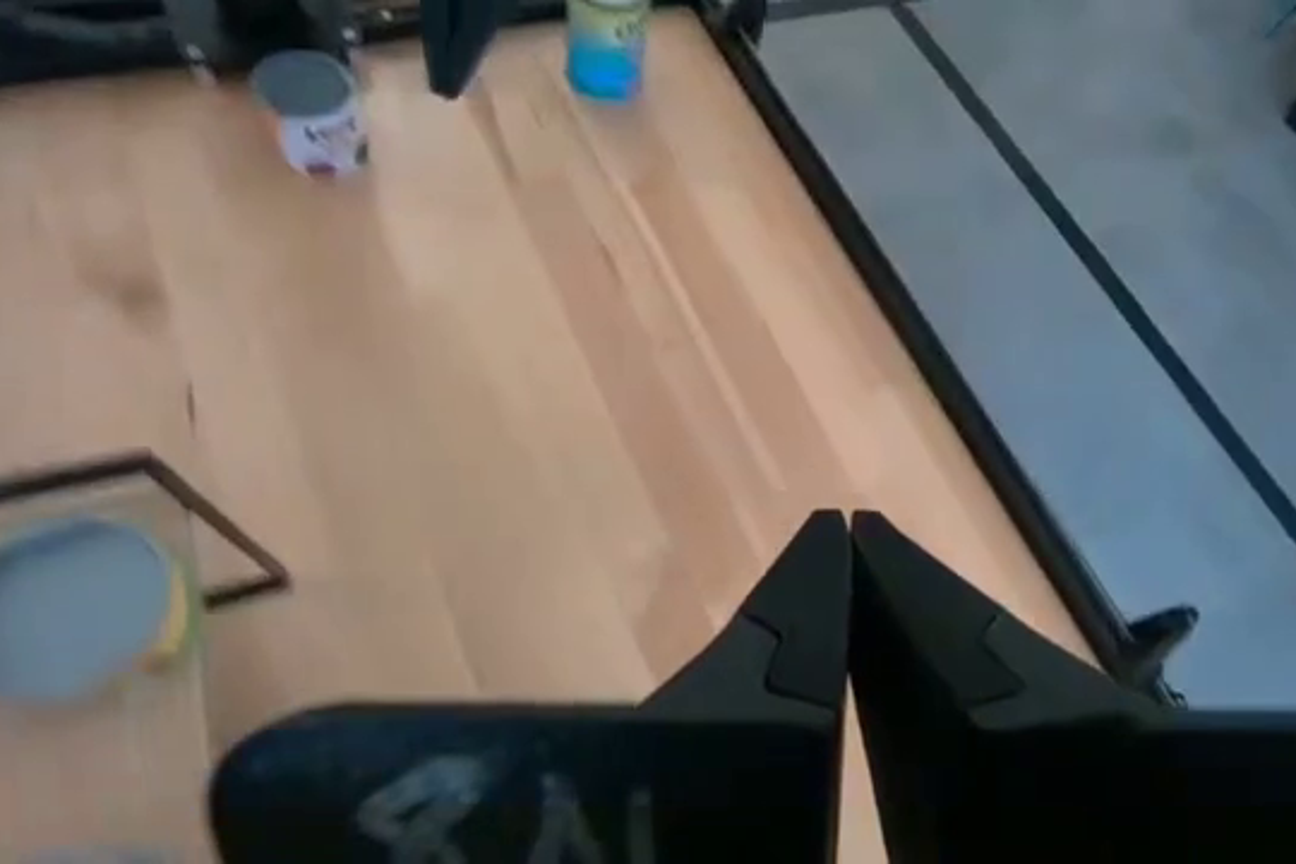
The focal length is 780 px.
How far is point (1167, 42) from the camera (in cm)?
264.3
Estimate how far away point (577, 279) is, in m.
0.588
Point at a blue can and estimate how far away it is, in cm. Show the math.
Pixel: (618, 73)
Edges: (570, 50), (644, 50)
Apparent size = 644 - 570 = 74 px
Actual size ≈ 6.1 cm
Distance from the camera = focal length * actual size / apparent size = 780 * 6.1 / 74 = 64.3 cm
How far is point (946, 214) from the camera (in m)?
2.013
